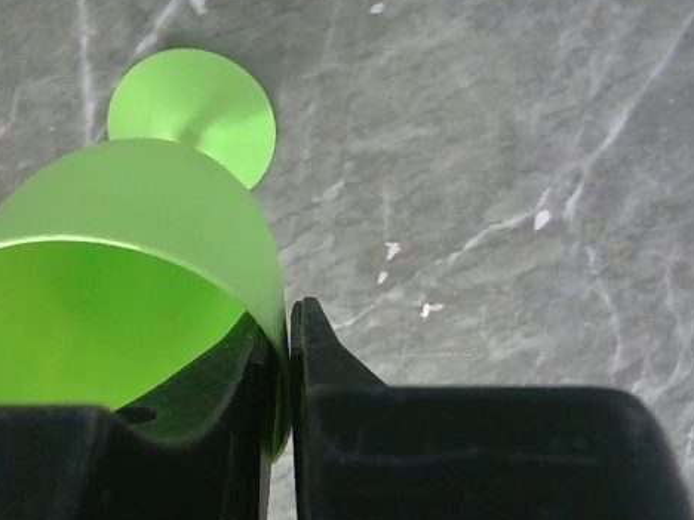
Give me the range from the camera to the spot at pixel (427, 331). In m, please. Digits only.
0.321
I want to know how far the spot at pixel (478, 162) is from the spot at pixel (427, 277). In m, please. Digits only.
0.065
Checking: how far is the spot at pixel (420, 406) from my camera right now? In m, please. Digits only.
0.035
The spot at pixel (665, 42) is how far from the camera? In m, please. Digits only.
0.272
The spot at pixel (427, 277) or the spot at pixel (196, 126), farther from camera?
spot at pixel (427, 277)
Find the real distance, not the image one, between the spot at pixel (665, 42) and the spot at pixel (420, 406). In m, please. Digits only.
0.298
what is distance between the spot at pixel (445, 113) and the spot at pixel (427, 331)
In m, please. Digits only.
0.117
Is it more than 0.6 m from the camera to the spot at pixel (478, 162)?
No
